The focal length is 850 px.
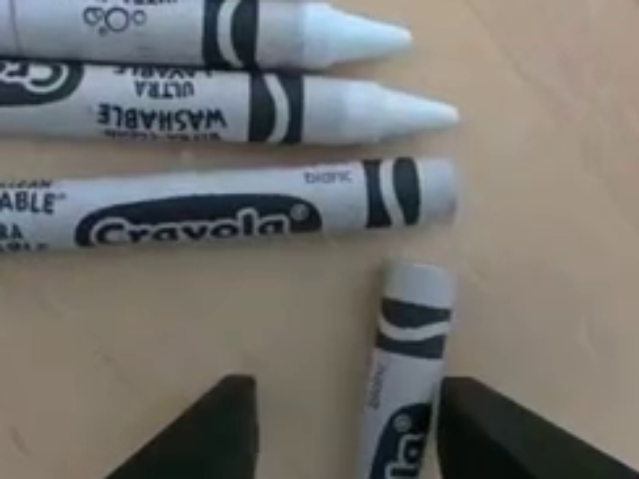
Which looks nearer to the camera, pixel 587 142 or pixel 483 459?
pixel 483 459

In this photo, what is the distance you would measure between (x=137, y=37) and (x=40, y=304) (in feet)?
0.11

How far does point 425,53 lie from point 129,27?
0.04 m

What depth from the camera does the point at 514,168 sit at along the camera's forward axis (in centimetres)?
11.1

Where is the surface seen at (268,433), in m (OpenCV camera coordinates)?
(-0.007, 0.025, 0.108)

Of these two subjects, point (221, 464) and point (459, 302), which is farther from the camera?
point (459, 302)

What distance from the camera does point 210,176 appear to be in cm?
10.1

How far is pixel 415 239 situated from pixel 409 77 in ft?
0.07

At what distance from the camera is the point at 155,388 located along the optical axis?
0.11m

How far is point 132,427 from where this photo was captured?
106 millimetres

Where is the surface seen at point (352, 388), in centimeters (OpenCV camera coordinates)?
(0.4, 1.9, 11.0)

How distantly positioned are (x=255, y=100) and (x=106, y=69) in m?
0.02

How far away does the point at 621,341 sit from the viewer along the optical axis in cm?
11.4

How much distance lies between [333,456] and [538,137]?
1.93 inches

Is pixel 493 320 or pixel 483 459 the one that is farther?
pixel 493 320

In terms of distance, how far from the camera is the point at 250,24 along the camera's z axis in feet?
0.33

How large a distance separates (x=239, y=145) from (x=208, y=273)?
1.6 cm

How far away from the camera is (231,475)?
0.262ft

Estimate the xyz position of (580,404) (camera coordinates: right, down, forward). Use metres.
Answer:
(0.034, 0.022, 0.114)

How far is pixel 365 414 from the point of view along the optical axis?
0.357 feet

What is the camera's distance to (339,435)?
0.360ft
